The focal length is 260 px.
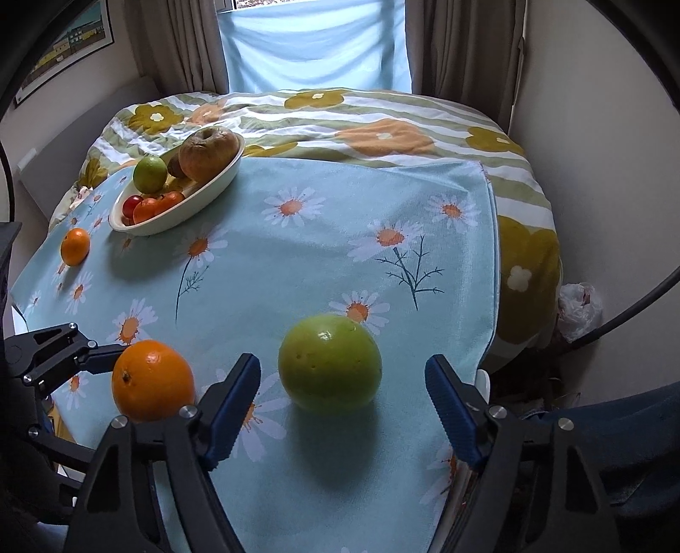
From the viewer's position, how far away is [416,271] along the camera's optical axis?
0.19 meters

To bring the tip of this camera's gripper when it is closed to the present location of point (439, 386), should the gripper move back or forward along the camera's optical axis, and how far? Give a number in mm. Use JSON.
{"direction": "back", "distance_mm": 34}

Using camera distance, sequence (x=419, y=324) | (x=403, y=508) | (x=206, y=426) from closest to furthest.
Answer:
1. (x=206, y=426)
2. (x=403, y=508)
3. (x=419, y=324)

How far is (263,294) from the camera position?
18.8 centimetres

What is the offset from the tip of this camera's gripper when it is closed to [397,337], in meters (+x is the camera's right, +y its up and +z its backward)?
(0.036, 0.006, -0.035)

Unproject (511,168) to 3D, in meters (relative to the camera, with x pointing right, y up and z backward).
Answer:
(0.444, 0.317, -0.514)

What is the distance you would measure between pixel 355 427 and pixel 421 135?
787mm

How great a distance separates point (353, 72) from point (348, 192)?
4.599 feet

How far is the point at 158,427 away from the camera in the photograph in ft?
0.20

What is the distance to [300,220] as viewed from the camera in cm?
22.7

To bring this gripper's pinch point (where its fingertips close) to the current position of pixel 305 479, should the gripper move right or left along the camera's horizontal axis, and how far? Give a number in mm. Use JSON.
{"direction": "left", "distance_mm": 21}

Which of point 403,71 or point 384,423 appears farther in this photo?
point 403,71

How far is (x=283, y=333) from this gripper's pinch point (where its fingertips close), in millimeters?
57

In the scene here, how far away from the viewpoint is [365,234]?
213 millimetres

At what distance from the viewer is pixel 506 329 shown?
0.43 meters

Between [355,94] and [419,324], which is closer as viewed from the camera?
[419,324]

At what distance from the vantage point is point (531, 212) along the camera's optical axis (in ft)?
1.41

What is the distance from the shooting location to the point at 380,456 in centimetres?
12.4

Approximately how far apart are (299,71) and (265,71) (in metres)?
0.23

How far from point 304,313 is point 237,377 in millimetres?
90

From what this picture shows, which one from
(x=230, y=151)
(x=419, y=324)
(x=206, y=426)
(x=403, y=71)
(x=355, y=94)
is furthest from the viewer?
(x=403, y=71)

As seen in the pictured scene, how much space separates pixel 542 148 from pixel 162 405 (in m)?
1.19

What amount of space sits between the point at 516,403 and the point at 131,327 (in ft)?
2.40

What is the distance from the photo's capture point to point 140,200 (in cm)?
24.1

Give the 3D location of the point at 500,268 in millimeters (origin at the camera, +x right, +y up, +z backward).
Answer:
(120, 17, -170)

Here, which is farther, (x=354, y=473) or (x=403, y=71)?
(x=403, y=71)

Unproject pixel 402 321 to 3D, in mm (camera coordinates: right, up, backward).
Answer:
(41, -21, -170)
